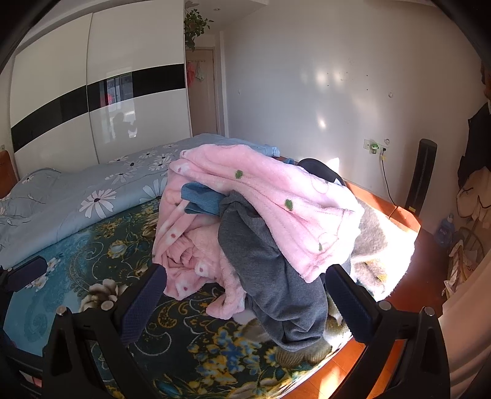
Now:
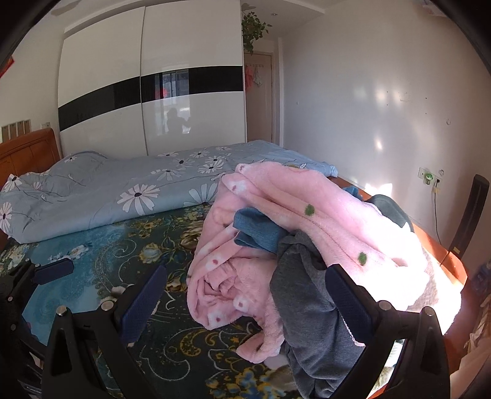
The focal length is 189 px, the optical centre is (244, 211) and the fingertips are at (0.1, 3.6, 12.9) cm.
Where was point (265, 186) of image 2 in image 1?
[203, 163]
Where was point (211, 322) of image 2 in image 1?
[180, 292]
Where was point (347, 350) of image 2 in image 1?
[300, 288]
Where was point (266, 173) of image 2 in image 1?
[203, 153]
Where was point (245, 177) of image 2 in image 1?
[187, 159]
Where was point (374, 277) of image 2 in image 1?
[305, 219]
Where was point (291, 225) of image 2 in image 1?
[226, 188]
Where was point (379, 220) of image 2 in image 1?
[304, 176]
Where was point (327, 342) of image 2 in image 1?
[280, 283]
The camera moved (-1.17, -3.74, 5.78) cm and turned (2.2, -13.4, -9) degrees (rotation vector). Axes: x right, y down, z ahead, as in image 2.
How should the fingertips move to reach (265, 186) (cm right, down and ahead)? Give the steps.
Same point in image 1: (203, 163)
Lens distortion: too large to triangulate
Estimated depth ≈ 24.2 cm
Right of the camera = (x − centre x) × depth / focal length = (265 − 244) × 24.2 / 189 = 2.7 cm
Down from the camera = (y − centre y) × depth / focal length = (186 − 211) × 24.2 / 189 = -3.2 cm
Offset = (right, down, depth) − fingertips = (2.7, -3.2, 24.2) − (0.1, 3.6, 12.9) = (2.6, -6.8, 11.3) cm
If I closed now, would that point be between the fingertips? no
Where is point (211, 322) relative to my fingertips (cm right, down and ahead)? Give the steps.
Same point in image 1: (180, 292)
Lens distortion: too large to triangulate
Estimated depth ≈ 27.1 cm
Right of the camera ≈ -5.4 cm
Down from the camera ≈ 18.4 cm
Offset = (right, down, depth) − fingertips = (-5.4, 18.4, 27.1) − (0.1, 3.6, 12.9) = (-5.5, 14.8, 14.2) cm
If I closed now, would that point be between the fingertips? no
